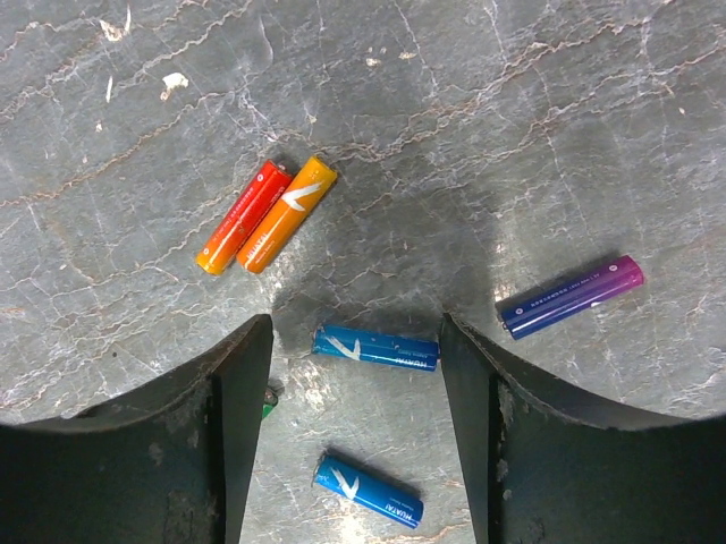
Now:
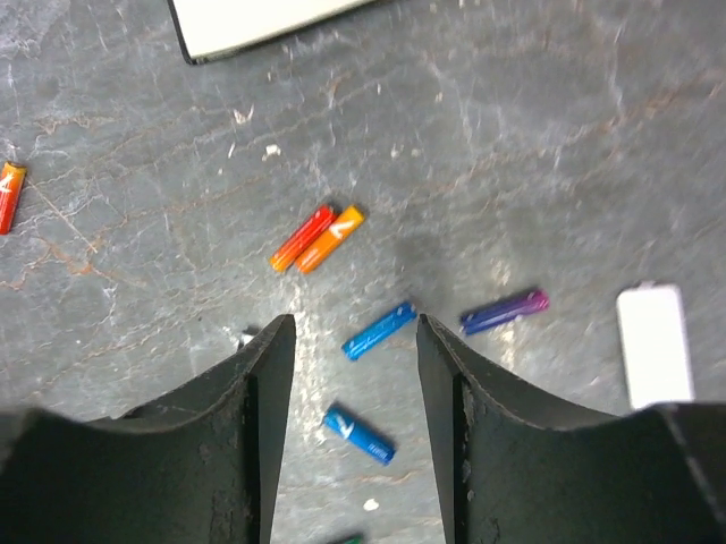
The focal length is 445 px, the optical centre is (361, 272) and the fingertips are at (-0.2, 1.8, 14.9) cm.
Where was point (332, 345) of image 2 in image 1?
[314, 370]
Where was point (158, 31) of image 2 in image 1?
out of view
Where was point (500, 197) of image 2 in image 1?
[552, 114]
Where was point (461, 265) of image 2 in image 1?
[497, 231]
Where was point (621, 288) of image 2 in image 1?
out of view
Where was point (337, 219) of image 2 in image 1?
[293, 181]
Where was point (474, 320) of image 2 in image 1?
[527, 312]
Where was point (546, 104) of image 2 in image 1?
out of view
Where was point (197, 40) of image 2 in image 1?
out of view
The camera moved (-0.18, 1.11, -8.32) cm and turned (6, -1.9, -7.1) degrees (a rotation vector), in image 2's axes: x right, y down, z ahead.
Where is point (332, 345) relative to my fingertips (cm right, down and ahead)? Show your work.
Same point in image 1: (314, 370)
Lens distortion: small
With the camera's turn undone = (314, 370) rotated by (-6, 1.9, 7.1) degrees = (313, 414)
Disparity in y = 414 - 345 = 69 px
Pixels from centre = 414 - 272 = 142 px
Depth = (focal length × move down - pixels from centre × move ahead) / disparity = (445 × 1.11 - 142 × (-8.32)) / 69 = (493.95 - (-1181.44)) / 69 = 1675.39 / 69 = 24.3 cm
Right of the camera = (x - centre x) × depth / focal length = (332 - 361) × 24.3 / 445 = -1.6 cm
Down from the camera = (y - centre y) × depth / focal length = (345 - 272) × 24.3 / 445 = 4.0 cm
From the fingertips = (right, down, depth) - fingertips = (-1.6, 4.0, 24.3) - (-0.2, 1.8, 14.9) = (-1.4, 2.2, 9.4) cm
If I closed now, would that point be between the fingertips? no
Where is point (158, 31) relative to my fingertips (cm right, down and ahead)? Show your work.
Same point in image 1: out of view, so can't triangulate
Depth ≈ 23.6 cm
Right of the camera ≈ -10.9 cm
Down from the camera ≈ -13.0 cm
From the fingertips = (right, down, depth) - fingertips = (-10.9, -13.0, 23.6) - (-0.2, 1.8, 14.9) = (-10.7, -14.8, 8.7) cm
If I closed now, would that point be between the fingertips? no
